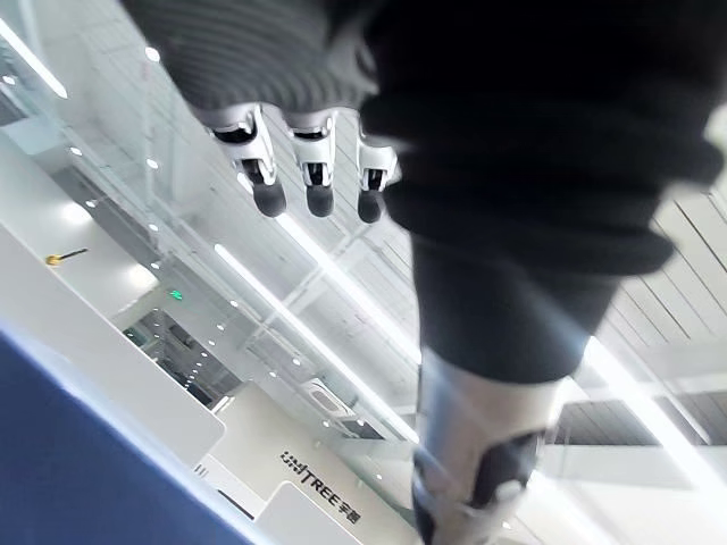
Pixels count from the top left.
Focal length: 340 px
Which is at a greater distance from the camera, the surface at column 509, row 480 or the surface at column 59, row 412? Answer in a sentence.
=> The surface at column 59, row 412 is more distant.
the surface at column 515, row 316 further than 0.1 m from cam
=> no
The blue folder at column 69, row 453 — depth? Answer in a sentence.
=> I'd say 0.088 m.
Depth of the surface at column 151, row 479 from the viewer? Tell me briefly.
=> 0.091 m, roughly.
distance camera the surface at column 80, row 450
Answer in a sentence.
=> The camera is 0.089 m from the surface at column 80, row 450.
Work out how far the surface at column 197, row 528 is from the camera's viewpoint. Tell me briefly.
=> Approximately 0.089 m.
